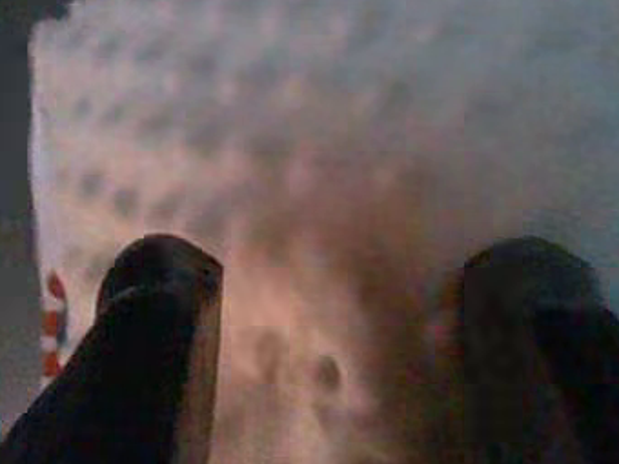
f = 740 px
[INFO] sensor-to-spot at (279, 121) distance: 5.2 inches
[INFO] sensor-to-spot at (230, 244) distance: 5.0 inches
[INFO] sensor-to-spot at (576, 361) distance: 2.8 inches
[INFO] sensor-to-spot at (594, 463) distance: 2.5 inches
